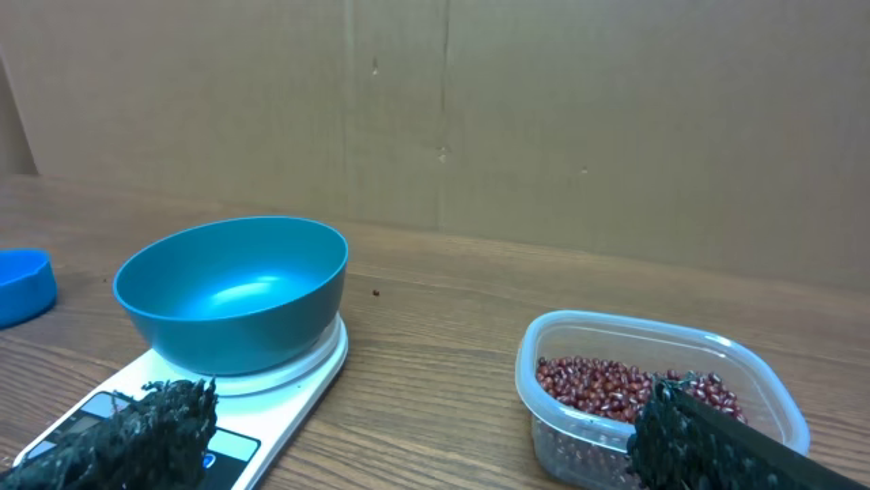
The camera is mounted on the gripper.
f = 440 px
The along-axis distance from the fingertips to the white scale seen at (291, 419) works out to 0.150 m.
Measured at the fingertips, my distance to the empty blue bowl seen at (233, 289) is 0.355 m.
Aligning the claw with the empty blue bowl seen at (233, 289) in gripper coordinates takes 0.182 m left and 0.133 m down.
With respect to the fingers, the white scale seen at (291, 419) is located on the left.
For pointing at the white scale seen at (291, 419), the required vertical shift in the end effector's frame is down.
